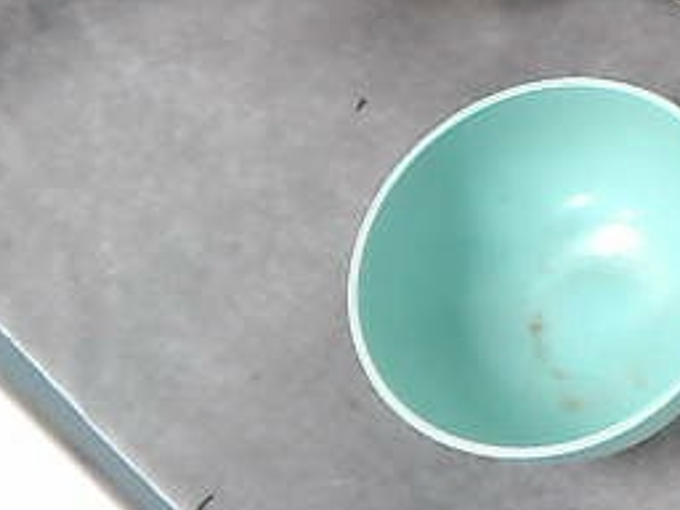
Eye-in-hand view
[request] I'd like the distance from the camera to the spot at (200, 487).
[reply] 42.3 centimetres
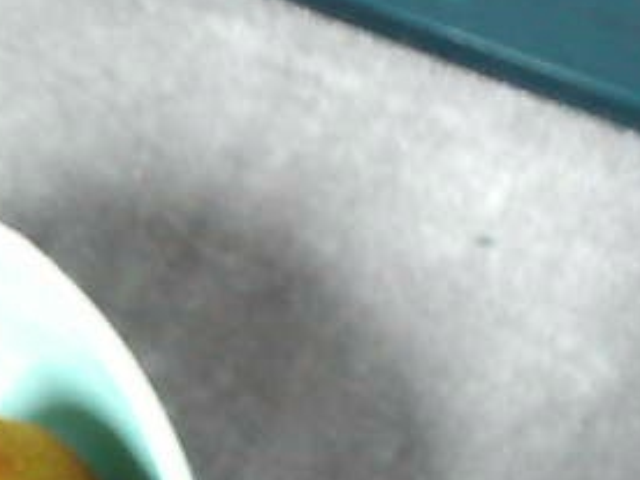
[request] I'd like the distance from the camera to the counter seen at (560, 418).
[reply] 15.7 centimetres
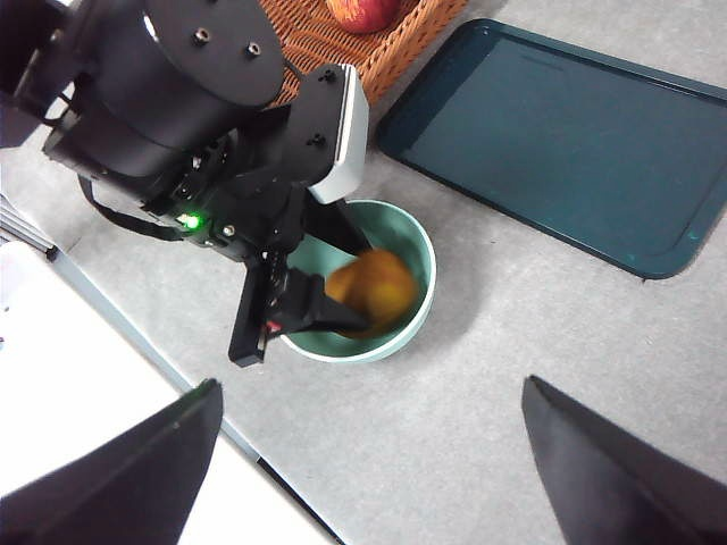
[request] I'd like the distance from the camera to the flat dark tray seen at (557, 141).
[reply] 40.3 centimetres
